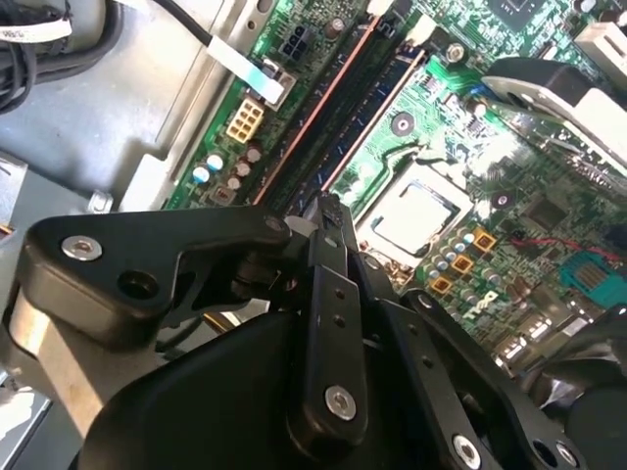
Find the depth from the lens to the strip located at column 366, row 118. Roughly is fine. 16 cm
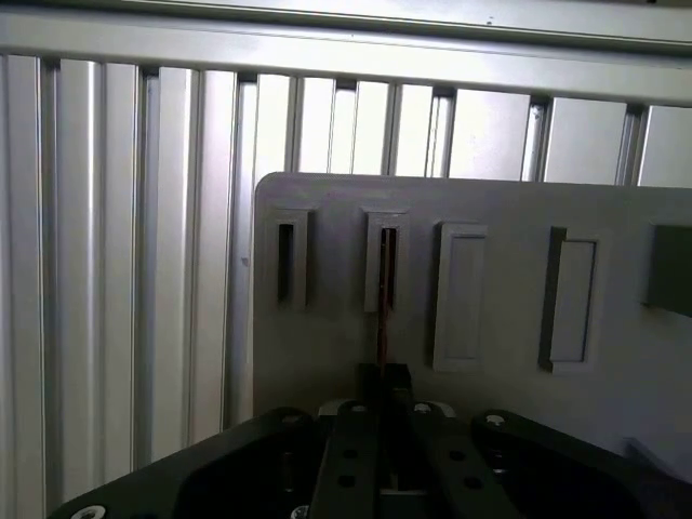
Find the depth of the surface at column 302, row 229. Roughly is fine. 16 cm
